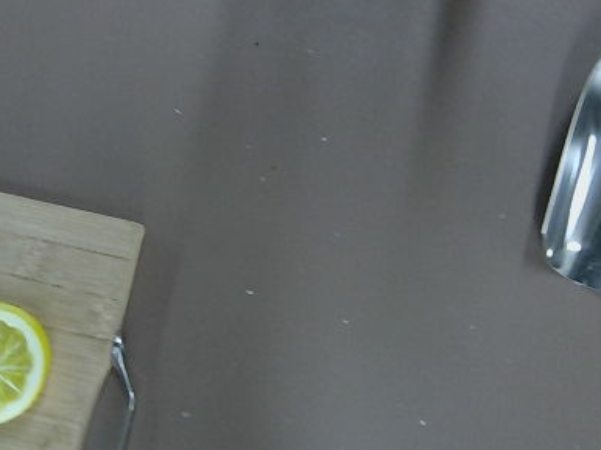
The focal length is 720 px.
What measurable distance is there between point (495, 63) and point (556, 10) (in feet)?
0.154

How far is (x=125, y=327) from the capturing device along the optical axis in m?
0.401

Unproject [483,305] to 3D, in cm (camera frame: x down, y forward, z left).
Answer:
(4.4, 40.1, -10.1)

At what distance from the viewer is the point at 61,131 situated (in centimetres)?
40.8

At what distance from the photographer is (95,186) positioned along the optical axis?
406 mm

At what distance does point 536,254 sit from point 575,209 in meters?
0.035

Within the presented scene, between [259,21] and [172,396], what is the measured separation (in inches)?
8.56

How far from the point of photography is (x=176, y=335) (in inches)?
15.77

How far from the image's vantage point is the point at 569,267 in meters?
0.389

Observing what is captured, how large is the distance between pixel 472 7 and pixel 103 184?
23.4 cm

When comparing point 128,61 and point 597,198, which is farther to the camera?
point 128,61

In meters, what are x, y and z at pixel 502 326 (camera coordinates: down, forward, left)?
(0.055, 0.400, -0.110)

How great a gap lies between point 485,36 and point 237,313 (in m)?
0.211

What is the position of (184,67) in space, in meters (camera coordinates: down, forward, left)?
(-0.091, 0.410, 0.067)

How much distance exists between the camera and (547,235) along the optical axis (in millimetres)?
385

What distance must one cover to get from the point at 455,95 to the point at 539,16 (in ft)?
0.221

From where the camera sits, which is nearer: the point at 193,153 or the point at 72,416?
the point at 72,416

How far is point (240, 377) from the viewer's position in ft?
1.309

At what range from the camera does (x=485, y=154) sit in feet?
1.331

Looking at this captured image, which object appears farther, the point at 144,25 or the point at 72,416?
the point at 144,25

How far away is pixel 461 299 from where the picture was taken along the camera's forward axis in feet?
1.316
